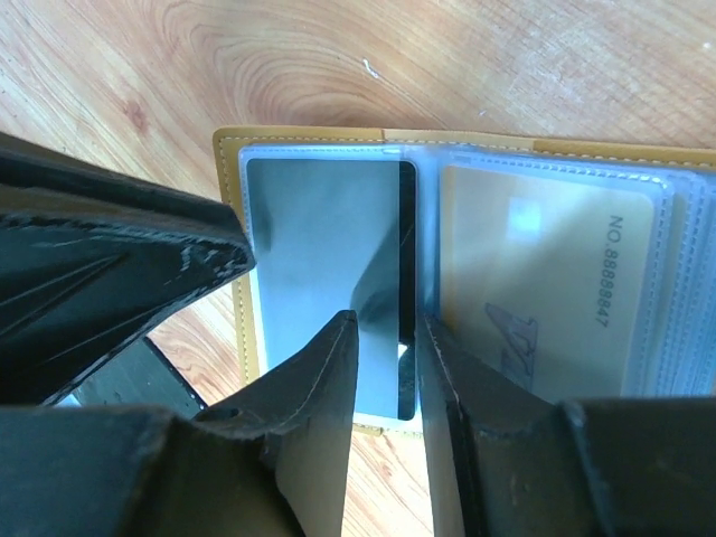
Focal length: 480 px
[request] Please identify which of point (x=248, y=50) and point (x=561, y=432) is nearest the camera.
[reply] Point (x=561, y=432).
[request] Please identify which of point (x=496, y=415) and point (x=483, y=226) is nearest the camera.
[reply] Point (x=496, y=415).
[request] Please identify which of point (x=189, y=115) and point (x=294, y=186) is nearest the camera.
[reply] Point (x=294, y=186).
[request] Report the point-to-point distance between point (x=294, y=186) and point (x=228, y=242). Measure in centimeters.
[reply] Around 2.7 cm.
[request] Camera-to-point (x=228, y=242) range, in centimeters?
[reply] Around 13.9 cm.
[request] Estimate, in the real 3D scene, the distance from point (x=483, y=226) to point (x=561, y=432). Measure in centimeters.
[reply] Around 9.8 cm.
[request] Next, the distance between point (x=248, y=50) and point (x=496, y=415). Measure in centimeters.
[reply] Around 14.9 cm.
